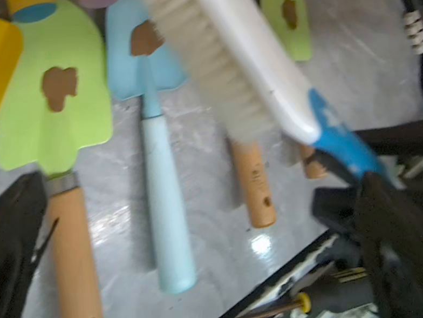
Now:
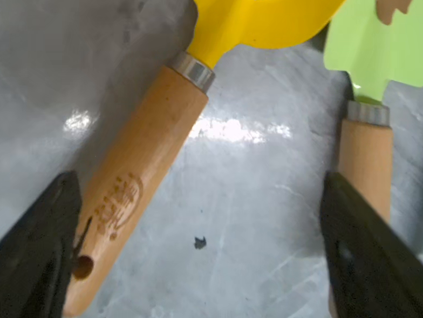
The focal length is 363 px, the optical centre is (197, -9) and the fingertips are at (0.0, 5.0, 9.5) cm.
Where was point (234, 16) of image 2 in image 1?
out of view
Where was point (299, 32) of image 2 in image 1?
out of view
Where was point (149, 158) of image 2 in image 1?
out of view
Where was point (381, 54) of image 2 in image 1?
[60, 134]
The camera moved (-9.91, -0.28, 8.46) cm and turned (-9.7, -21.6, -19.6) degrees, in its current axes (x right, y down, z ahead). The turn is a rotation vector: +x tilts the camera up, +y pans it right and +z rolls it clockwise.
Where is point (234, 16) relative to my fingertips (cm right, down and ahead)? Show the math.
In image 1: out of view, so can't triangulate
Estimated depth ≈ 15.0 cm
Right of the camera = (x − centre x) × depth / focal length = (234 − 197) × 15.0 / 363 = 1.5 cm
Down from the camera = (y − centre y) × depth / focal length = (16 − (-9)) × 15.0 / 363 = 1.0 cm
From the fingertips = (right, down, depth) − fingertips = (1.5, 1.0, 15.0) − (0.0, 5.0, 9.5) = (1.5, -4.0, 5.5) cm
Between the fingers? no
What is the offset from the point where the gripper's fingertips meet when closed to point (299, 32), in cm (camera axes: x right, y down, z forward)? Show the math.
In image 1: out of view, so can't triangulate
Estimated depth ≈ 15.3 cm
Right of the camera = (x − centre x) × depth / focal length = (299 − 197) × 15.3 / 363 = 4.3 cm
Down from the camera = (y − centre y) × depth / focal length = (32 − (-9)) × 15.3 / 363 = 1.7 cm
From the fingertips = (right, down, depth) − fingertips = (4.3, 1.7, 15.3) − (0.0, 5.0, 9.5) = (4.3, -3.3, 5.8) cm
Between the fingers? no
